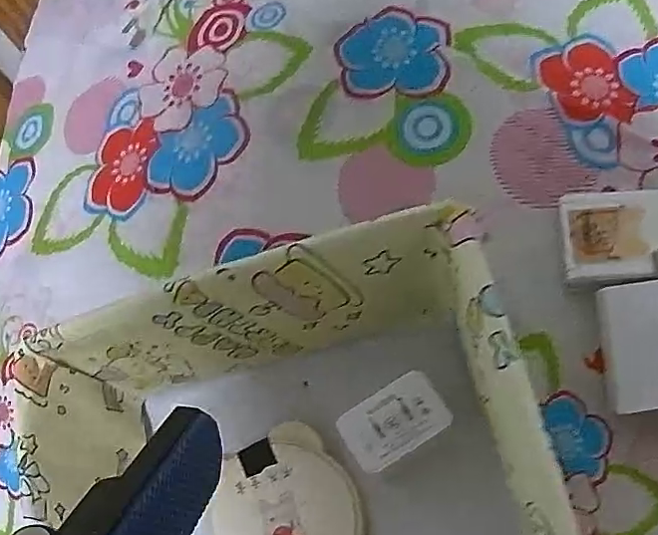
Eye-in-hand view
- Out of the spot at (x=293, y=479) and the spot at (x=543, y=106), which is closer in?
- The spot at (x=293, y=479).
- Out of the spot at (x=402, y=86) and the spot at (x=589, y=378), which is closer in?
- The spot at (x=589, y=378).
- Out of the spot at (x=398, y=42) and the spot at (x=386, y=453), which is closer in?
- The spot at (x=386, y=453).
